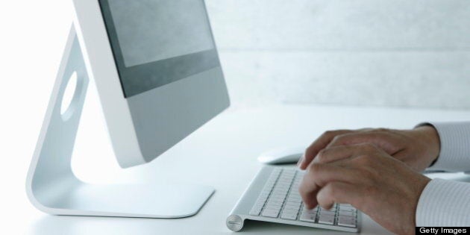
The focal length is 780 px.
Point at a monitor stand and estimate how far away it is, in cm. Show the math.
Location: (78, 193)
Edge pixels: (45, 117), (180, 217)
Size in pixels = √((180 − 45)² + (217 − 117)²) = 168 px
Real size ≈ 22.0 cm
Distance = focal length × real size / size in pixels = 780 × 22.0 / 168 = 102.1 cm
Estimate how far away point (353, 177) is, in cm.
88.4
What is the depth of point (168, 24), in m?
1.072
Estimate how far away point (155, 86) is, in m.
0.990
